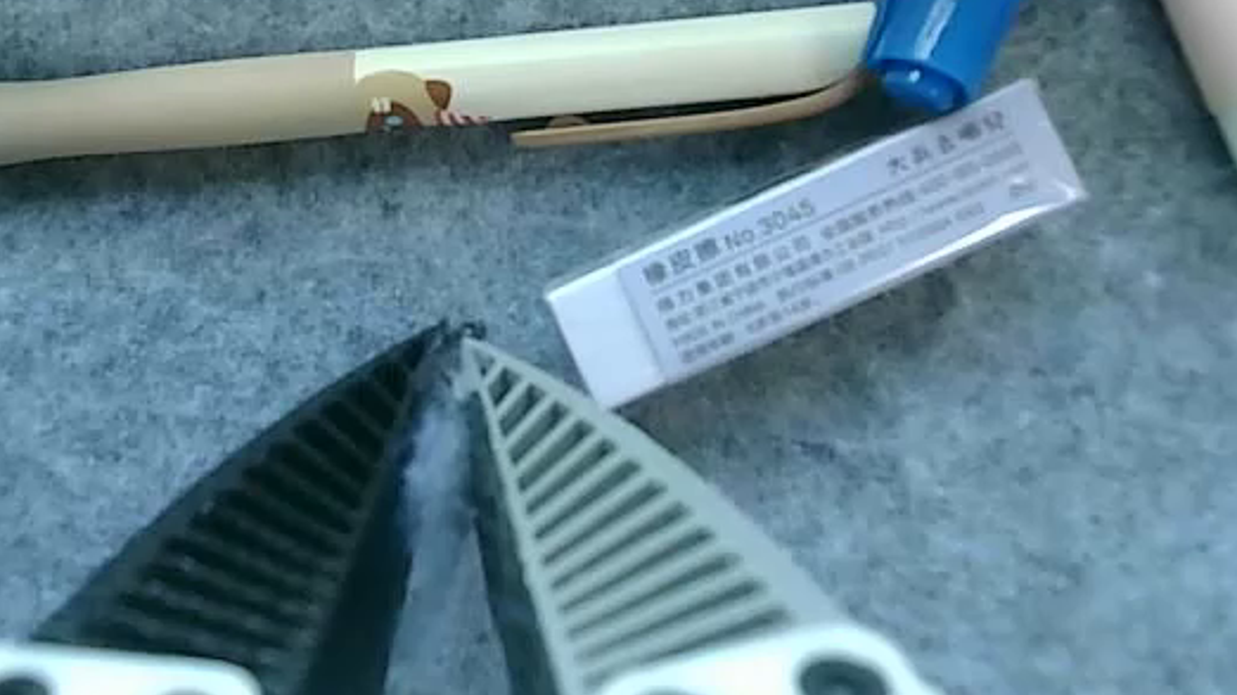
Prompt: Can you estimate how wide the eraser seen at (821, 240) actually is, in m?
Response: 0.016 m

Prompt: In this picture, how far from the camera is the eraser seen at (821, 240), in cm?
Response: 12.3 cm

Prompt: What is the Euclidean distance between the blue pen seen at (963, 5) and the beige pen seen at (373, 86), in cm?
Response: 7.1 cm

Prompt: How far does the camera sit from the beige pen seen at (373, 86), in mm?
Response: 133 mm

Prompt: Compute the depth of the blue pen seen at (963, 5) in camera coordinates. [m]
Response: 0.125 m

